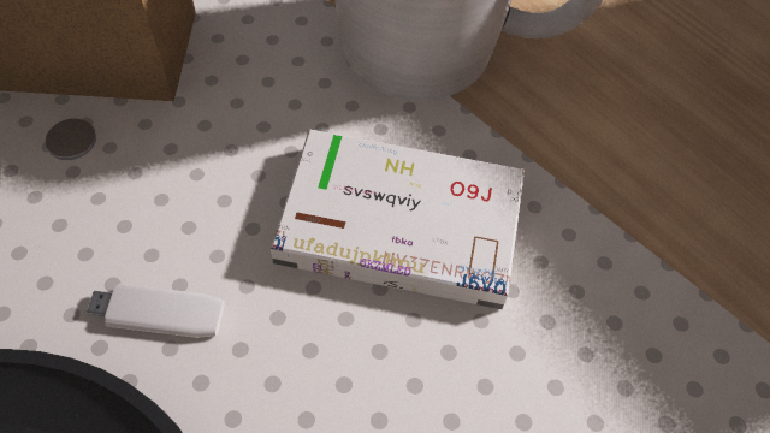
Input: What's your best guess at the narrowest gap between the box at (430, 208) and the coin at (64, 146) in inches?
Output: 3
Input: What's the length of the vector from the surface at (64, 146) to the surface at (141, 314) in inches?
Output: 3
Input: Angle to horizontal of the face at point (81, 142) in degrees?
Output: 0
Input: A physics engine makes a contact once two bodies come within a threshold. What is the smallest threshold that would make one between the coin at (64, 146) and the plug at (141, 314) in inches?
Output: 2
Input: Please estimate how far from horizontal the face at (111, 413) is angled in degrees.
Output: 25
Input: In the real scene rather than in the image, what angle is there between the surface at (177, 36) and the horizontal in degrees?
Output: 90
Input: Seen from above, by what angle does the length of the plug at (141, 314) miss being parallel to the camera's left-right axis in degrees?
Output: 7
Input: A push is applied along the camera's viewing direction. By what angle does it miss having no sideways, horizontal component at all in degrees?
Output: 31
